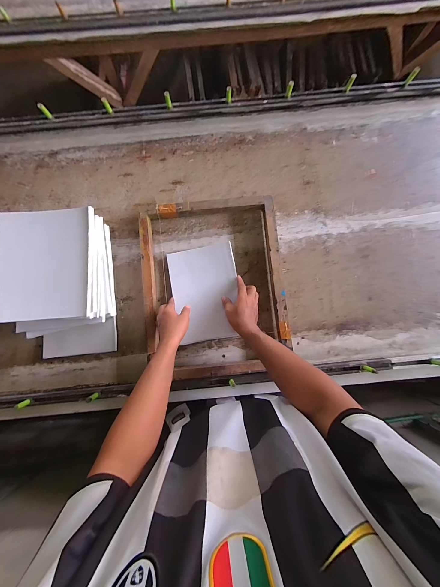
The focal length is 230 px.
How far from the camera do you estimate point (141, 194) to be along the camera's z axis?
2.334ft

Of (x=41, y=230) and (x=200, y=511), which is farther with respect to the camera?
(x=41, y=230)

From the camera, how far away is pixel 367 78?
3.766 feet

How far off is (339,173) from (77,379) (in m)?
1.005

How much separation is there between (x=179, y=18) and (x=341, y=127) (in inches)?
25.25

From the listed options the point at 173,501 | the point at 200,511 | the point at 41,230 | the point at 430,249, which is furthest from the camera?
the point at 430,249

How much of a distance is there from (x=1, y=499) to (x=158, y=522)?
832 millimetres

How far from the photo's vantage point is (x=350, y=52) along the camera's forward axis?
1130 mm

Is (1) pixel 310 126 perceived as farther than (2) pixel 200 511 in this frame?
Yes

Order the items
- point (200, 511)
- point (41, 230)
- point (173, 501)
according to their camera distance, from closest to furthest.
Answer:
1. point (200, 511)
2. point (173, 501)
3. point (41, 230)

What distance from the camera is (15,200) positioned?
2.286 ft

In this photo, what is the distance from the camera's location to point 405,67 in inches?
37.77

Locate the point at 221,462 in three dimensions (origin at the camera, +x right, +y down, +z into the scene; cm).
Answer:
(0.2, 23.7, 33.2)

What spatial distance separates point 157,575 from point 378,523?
0.197 m

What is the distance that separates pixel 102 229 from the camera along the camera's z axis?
62.3 cm

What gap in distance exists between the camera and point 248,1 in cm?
72.8

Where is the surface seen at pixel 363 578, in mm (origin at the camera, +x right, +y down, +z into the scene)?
(108, 215, 183)

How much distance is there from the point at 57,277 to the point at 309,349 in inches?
27.75

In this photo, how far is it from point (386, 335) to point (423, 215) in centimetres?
36.7

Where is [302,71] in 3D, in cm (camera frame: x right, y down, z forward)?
(42.0, -113.5, 114.8)

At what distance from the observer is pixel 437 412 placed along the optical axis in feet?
3.468

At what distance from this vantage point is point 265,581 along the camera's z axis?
19.5 cm

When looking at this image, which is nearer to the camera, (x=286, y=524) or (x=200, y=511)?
(x=286, y=524)
